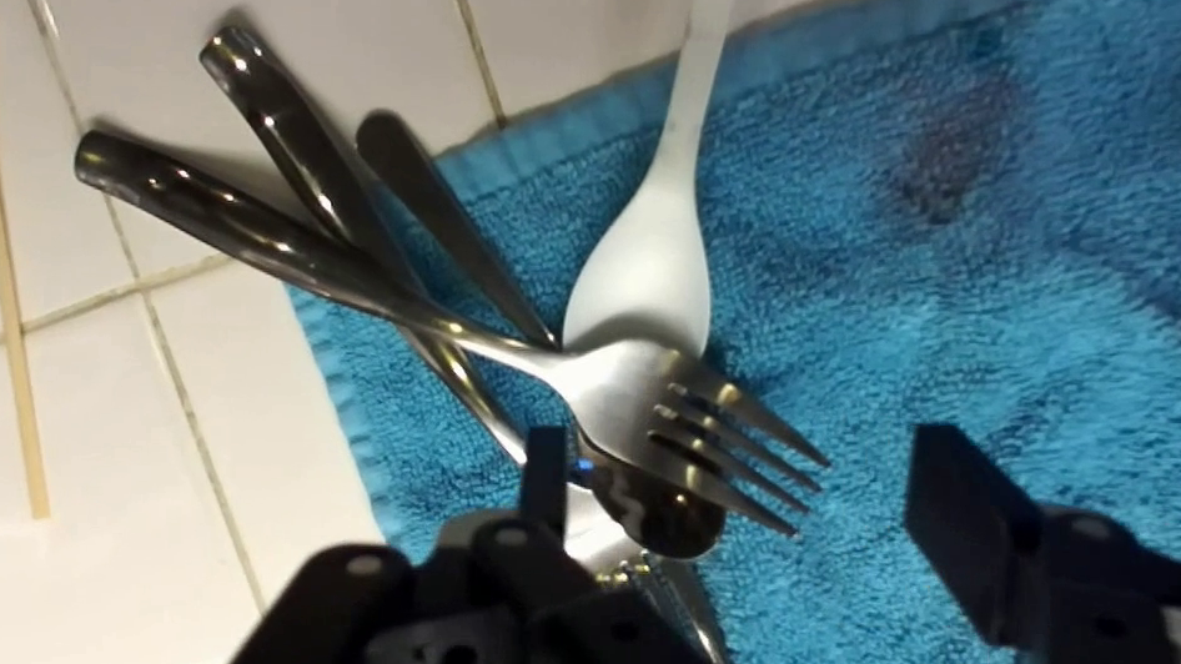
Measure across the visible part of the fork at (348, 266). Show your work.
Physical size ≈ 20.7 cm
Endpoints: (80, 142), (815, 482)
Apparent size = √((815 - 80)² + (482 - 142)²) = 810 px
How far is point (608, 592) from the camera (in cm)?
10.2
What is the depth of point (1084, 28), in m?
0.19
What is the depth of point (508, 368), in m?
0.22
